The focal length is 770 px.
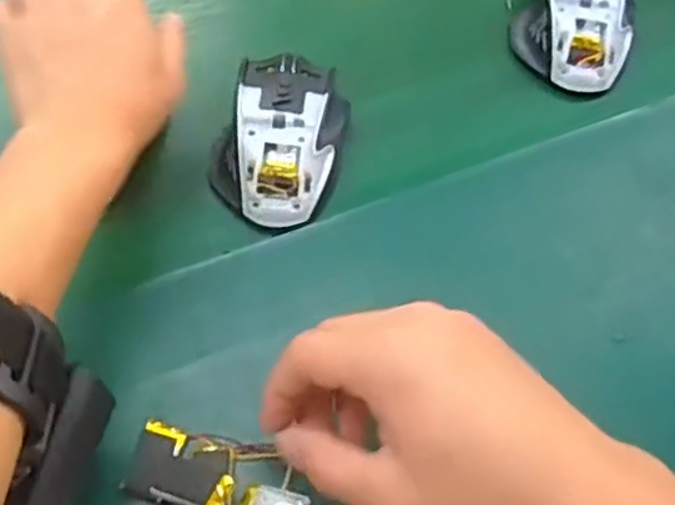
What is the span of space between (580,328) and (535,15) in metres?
0.20

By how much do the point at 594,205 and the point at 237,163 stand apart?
20.9 centimetres

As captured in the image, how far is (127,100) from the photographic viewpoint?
34.8 centimetres

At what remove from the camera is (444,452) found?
27.9 centimetres

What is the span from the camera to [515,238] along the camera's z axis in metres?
0.46

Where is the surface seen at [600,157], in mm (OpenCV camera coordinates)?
(155, -60, 481)

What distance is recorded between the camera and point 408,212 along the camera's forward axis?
1.497ft

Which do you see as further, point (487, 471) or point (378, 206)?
point (378, 206)

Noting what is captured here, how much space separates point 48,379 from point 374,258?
0.712 ft

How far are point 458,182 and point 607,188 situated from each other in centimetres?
8.7

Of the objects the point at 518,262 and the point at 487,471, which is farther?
the point at 518,262

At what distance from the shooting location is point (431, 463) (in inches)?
11.06

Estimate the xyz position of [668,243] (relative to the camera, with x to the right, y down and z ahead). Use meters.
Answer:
(0.182, -0.009, 0.463)

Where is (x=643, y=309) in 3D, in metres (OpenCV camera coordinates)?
(0.159, 0.026, 0.444)

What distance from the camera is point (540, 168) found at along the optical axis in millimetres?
472

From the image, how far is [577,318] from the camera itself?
439mm

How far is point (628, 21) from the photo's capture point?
505 mm

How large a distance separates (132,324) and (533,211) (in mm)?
243

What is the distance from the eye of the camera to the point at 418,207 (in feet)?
1.50

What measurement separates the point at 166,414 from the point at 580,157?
281 millimetres
